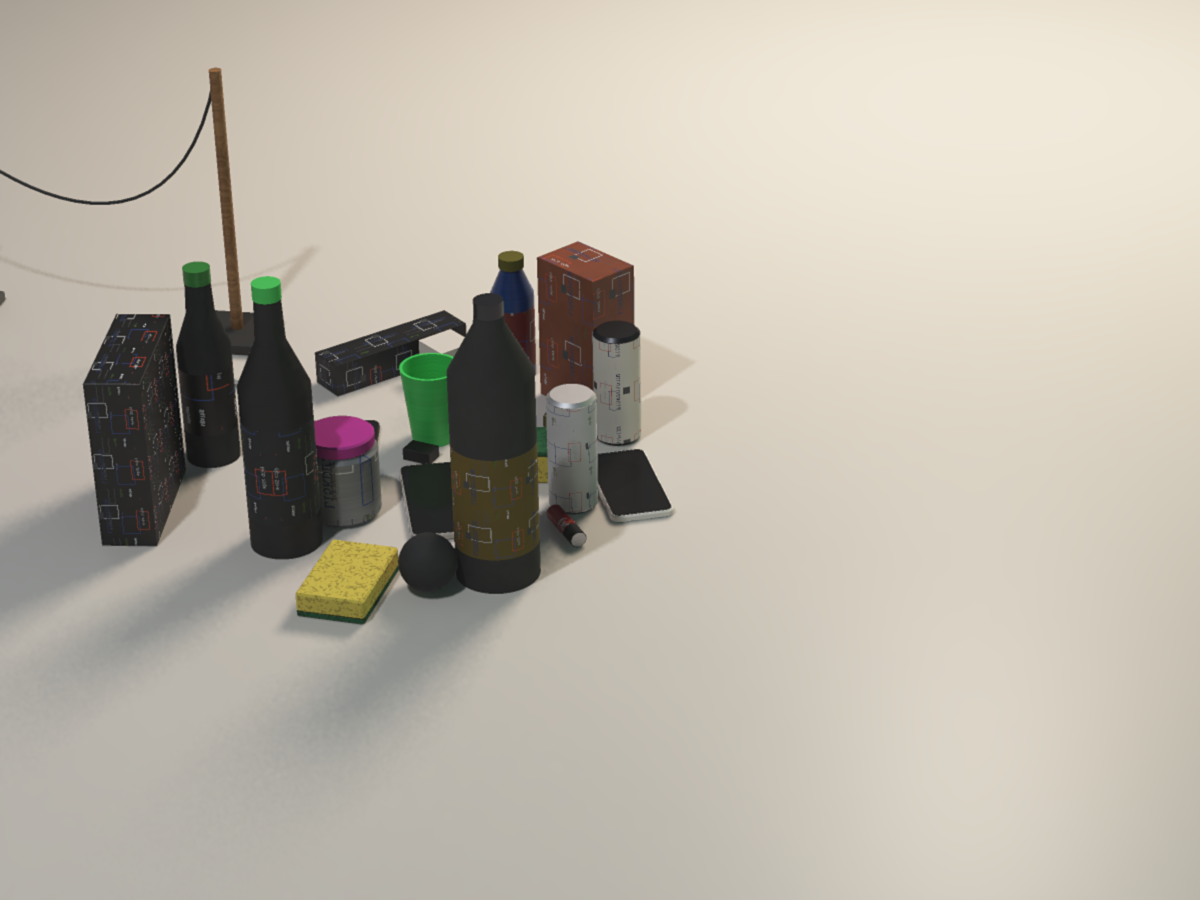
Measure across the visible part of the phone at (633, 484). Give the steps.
True size ~ 6.9 cm
Edges: (598, 489), (660, 481)
Apparent size = sqrt((660 - 598)**2 + (489 - 481)**2) = 63 px
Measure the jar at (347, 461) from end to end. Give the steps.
True size ~ 11.7 cm
Edges: (345, 416), (352, 526)
Apparent size = sqrt((352 - 345)**2 + (526 - 416)**2) = 110 px
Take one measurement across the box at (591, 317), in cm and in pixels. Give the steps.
True size ~ 11.3 cm
Edges: (538, 319), (634, 316)
Apparent size = sqrt((634 - 538)**2 + (319 - 316)**2) = 96 px
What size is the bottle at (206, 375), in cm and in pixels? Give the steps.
True size ~ 23.7 cm
Edges: (195, 261), (215, 467)
Apparent size = sqrt((215 - 195)**2 + (467 - 261)**2) = 207 px
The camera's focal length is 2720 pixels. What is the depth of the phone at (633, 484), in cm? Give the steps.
Distance = focal length * true size / apparent size = 2720 * 6.9 / 63 = 297.9 cm
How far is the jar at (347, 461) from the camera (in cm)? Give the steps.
Distance = focal length * true size / apparent size = 2720 * 11.7 / 110 = 289.3 cm
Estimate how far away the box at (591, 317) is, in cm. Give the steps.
Distance = focal length * true size / apparent size = 2720 * 11.3 / 96 = 320.2 cm
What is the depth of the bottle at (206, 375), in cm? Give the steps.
Distance = focal length * true size / apparent size = 2720 * 23.7 / 207 = 311.4 cm
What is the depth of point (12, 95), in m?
4.020
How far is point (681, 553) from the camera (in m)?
2.836
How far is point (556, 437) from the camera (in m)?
2.867
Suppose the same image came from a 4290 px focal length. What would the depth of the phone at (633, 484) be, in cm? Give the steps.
Distance = focal length * true size / apparent size = 4290 * 6.9 / 63 = 469.9 cm
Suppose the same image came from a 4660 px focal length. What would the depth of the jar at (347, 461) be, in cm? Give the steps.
Distance = focal length * true size / apparent size = 4660 * 11.7 / 110 = 495.7 cm
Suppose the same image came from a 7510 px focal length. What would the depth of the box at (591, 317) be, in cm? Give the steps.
Distance = focal length * true size / apparent size = 7510 * 11.3 / 96 = 884.0 cm
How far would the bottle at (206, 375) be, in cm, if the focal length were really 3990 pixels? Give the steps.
Distance = focal length * true size / apparent size = 3990 * 23.7 / 207 = 456.8 cm
